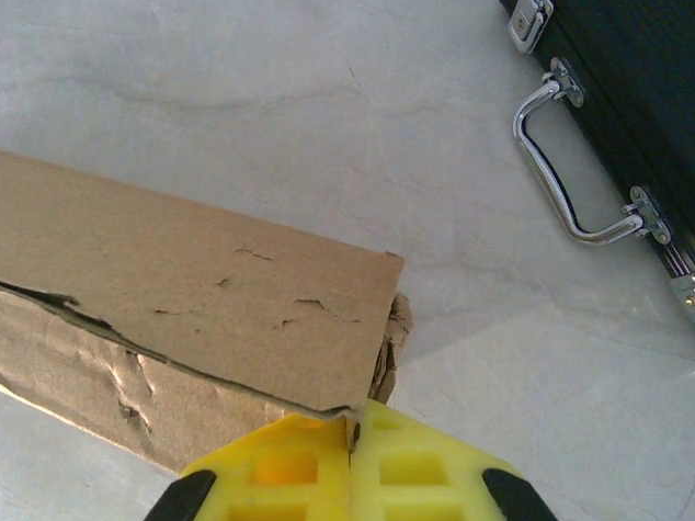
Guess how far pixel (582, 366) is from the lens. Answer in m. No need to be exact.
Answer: 0.25
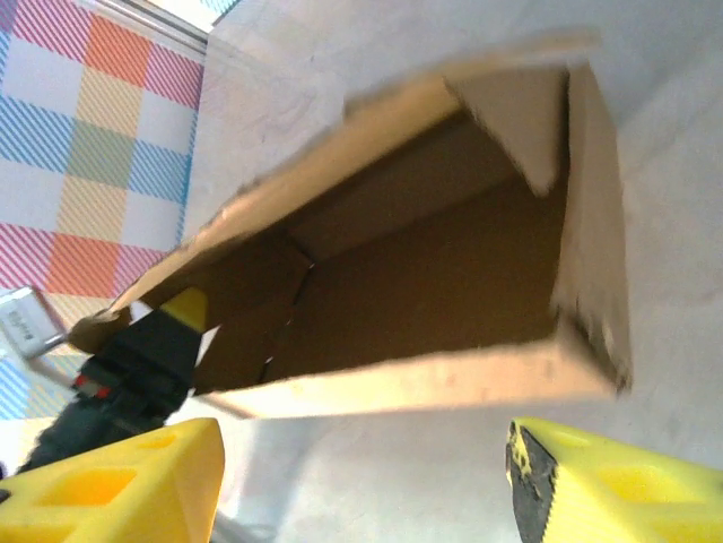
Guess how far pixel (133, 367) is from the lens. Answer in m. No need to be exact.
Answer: 0.28
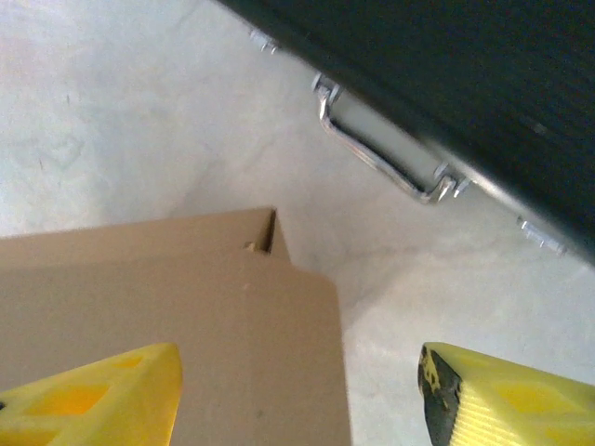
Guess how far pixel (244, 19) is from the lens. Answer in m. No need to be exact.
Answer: 0.21
